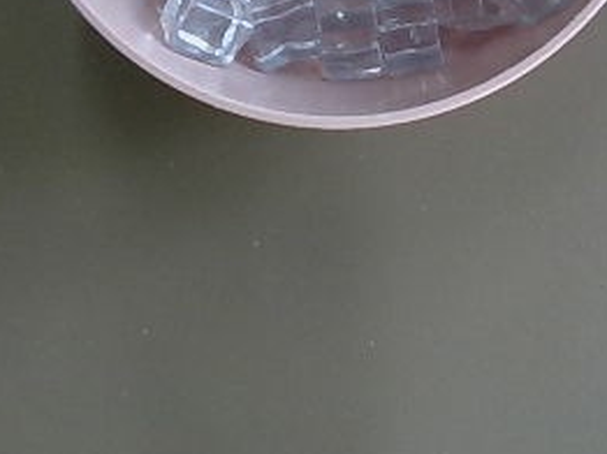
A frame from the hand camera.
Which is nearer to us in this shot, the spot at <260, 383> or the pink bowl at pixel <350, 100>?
In the depth comparison of the spot at <260, 383> and the pink bowl at pixel <350, 100>, the closer one is the pink bowl at pixel <350, 100>.
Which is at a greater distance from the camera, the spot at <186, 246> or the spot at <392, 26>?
Of the pair the spot at <186, 246> and the spot at <392, 26>, the one farther out is the spot at <186, 246>.
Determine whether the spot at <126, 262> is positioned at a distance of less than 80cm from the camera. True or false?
True.
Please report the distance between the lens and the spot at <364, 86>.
From where the picture was taken, the spot at <364, 86> is about 34.6cm away.
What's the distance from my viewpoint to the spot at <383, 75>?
The distance between the lens and the spot at <383, 75> is 35.3cm.
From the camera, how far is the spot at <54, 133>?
The spot at <54, 133> is at a depth of 42.6cm.
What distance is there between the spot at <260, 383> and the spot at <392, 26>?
In the real scene, the spot at <260, 383> and the spot at <392, 26> are separated by 15.3cm, point to point.
